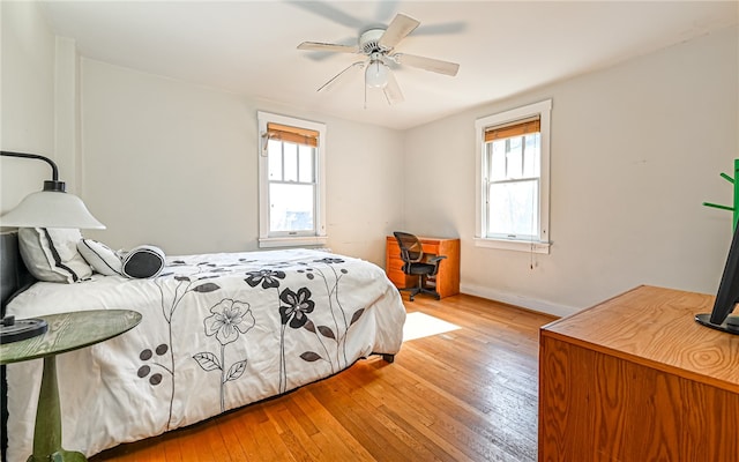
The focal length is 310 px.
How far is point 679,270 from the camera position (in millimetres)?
2662

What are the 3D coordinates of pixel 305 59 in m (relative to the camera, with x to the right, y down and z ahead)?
(-0.59, -1.57, 2.85)

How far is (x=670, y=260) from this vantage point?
271 centimetres

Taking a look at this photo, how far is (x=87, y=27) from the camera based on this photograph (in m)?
2.39

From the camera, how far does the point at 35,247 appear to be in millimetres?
1543

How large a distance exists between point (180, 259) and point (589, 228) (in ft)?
12.7

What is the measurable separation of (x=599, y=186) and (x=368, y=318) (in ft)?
8.87

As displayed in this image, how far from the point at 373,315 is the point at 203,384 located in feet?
3.68

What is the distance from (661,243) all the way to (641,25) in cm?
179

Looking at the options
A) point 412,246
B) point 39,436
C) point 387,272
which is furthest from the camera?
point 387,272

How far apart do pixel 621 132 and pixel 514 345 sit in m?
2.27

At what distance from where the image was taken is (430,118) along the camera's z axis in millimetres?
4637

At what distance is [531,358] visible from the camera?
2.46 metres

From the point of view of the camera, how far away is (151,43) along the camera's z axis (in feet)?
8.53

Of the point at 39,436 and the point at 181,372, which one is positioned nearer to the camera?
the point at 39,436

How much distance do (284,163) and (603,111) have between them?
3581 millimetres

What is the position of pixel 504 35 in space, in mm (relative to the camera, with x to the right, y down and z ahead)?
(1062, -1546, 2447)

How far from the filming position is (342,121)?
4547 millimetres

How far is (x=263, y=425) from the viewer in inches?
66.3

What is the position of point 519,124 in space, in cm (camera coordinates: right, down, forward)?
(180, -129, 374)

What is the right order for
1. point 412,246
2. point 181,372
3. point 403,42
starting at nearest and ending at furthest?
point 181,372
point 403,42
point 412,246

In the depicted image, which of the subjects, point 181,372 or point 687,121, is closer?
point 181,372

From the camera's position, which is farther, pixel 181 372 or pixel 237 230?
pixel 237 230
